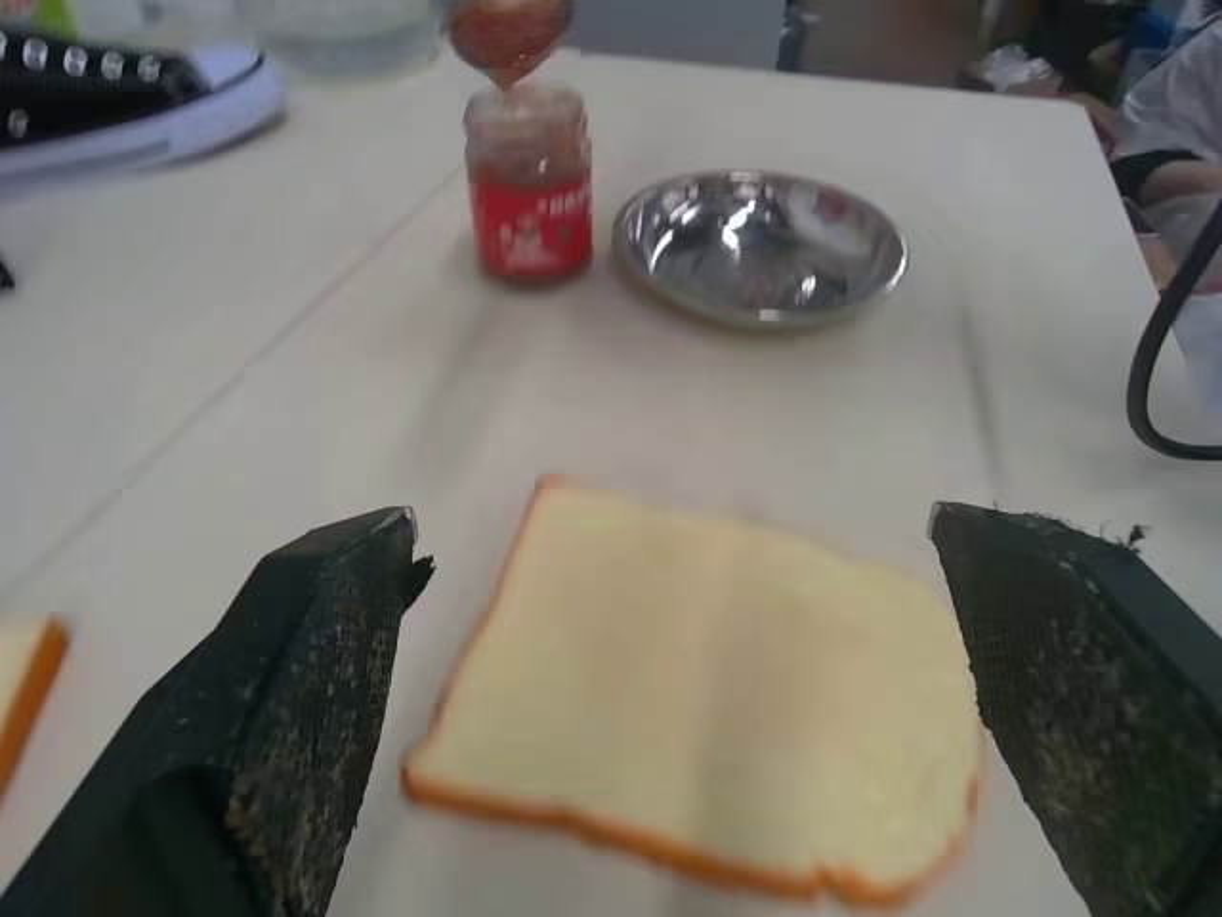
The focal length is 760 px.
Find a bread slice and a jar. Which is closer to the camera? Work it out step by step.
Bread slice: at (732, 702), depth ≈ 20.1 cm
Jar: at (527, 142), depth ≈ 32.1 cm
Comparison: 20.1 < 32.1
Answer: bread slice
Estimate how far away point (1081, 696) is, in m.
0.070
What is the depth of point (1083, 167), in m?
0.475
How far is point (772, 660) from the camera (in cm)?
20.9
